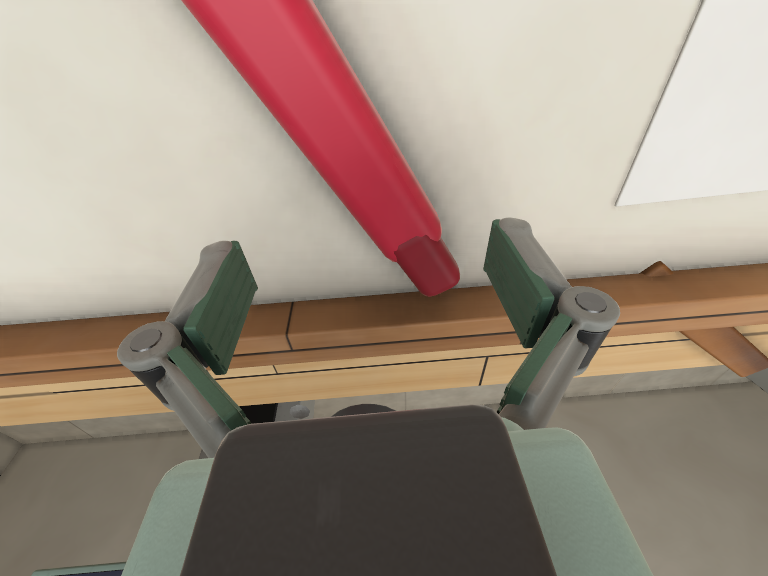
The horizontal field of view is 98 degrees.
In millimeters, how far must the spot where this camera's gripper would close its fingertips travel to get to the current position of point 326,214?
57

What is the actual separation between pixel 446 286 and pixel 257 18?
13.7 cm

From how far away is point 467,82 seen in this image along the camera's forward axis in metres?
0.142

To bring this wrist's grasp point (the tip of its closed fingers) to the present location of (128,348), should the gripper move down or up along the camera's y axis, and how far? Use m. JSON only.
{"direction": "down", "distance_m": 0.030}

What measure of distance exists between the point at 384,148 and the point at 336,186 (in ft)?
0.084

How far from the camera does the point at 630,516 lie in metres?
1.517

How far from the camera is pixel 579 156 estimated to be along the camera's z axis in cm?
16.7

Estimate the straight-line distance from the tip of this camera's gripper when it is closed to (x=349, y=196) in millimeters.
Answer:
29

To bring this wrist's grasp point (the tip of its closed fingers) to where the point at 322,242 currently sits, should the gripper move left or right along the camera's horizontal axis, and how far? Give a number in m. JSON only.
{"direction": "left", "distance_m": 0.029}

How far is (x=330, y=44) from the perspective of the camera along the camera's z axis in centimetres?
11.3

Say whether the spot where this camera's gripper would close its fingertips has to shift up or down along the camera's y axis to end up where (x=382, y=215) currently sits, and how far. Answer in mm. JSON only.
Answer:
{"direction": "up", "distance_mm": 19}

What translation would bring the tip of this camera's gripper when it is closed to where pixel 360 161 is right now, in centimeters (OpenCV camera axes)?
(-0.3, -3.7, -0.1)

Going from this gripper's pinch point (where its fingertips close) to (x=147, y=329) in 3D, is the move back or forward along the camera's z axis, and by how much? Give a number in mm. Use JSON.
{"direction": "back", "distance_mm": 43}

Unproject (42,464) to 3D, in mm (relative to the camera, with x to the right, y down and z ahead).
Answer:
(-1865, 964, 1822)

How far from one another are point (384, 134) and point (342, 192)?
0.096ft

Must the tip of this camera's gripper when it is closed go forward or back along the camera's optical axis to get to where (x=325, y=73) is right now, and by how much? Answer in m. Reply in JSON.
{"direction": "back", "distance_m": 0.021}

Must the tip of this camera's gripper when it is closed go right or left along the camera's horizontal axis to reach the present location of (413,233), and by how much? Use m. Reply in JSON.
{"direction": "right", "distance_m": 0.020}

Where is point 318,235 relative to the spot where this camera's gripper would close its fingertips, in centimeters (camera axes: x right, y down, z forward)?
(-3.1, -1.6, 5.3)

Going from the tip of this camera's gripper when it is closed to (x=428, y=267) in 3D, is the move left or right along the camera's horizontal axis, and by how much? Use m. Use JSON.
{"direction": "right", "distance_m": 0.029}

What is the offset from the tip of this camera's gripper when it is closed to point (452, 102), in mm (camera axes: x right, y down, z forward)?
(36, -68, 11)
